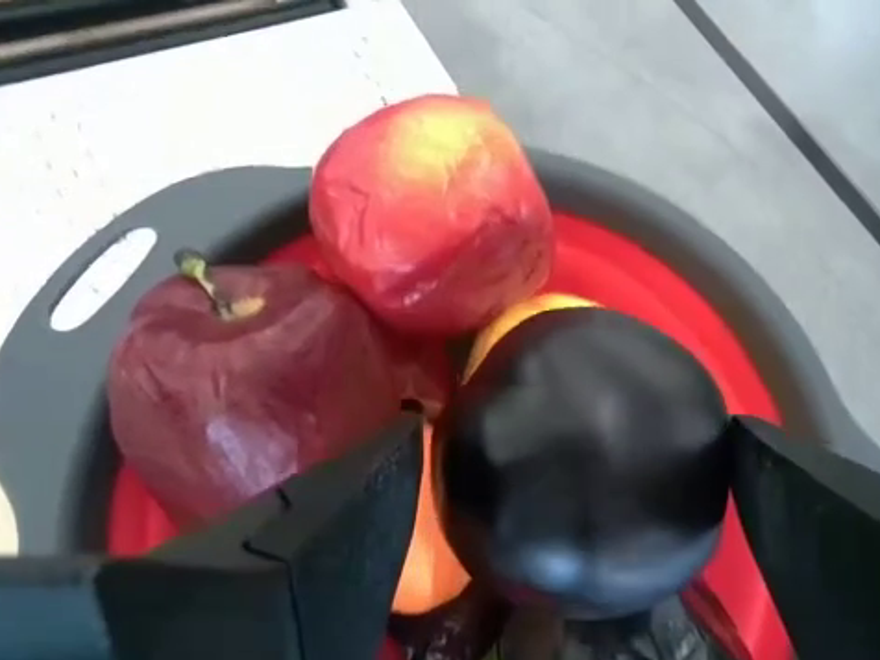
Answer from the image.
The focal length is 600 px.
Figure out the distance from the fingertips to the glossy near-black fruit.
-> 1.2 cm
